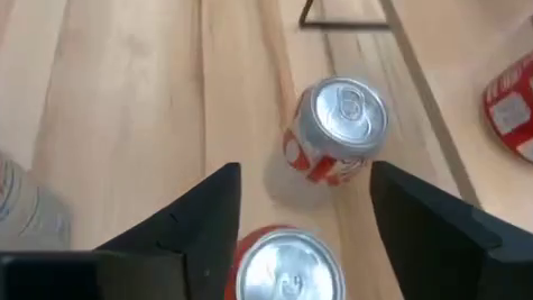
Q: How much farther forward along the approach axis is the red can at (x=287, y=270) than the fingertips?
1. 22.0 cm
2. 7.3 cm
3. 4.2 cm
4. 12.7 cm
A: 3
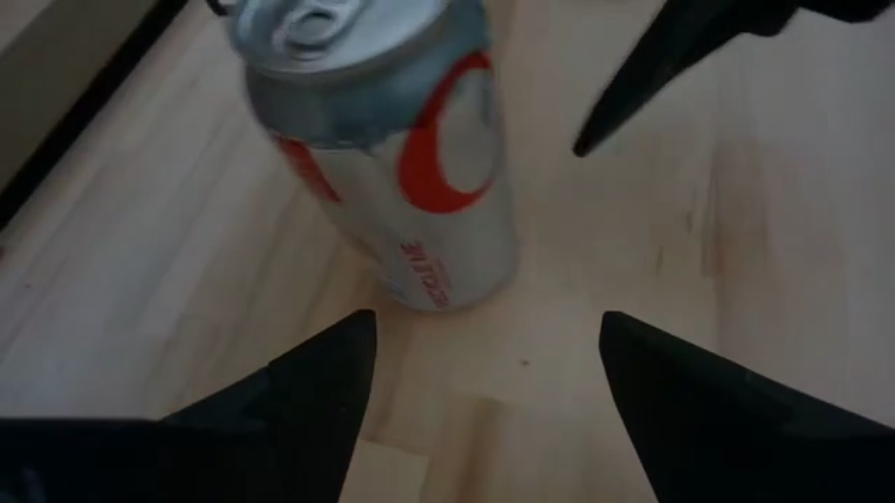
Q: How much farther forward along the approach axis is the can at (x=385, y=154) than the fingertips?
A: 1.2 cm
